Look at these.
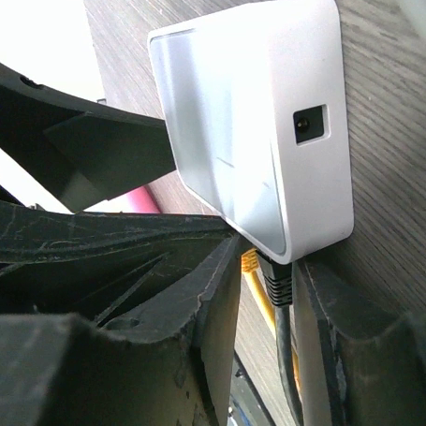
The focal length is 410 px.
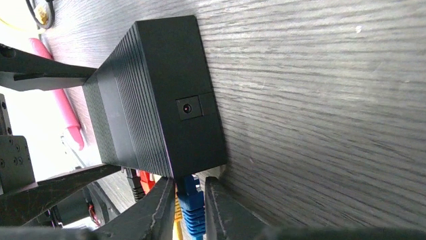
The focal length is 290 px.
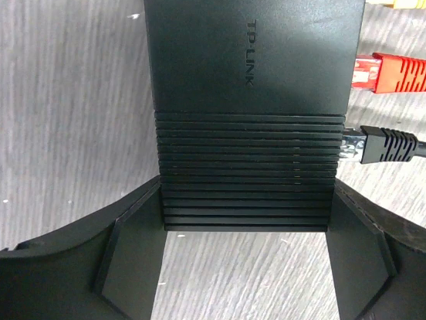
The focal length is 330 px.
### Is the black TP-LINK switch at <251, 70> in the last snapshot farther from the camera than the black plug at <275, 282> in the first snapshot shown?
no

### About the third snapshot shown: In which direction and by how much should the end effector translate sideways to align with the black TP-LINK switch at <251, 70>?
4 mm right

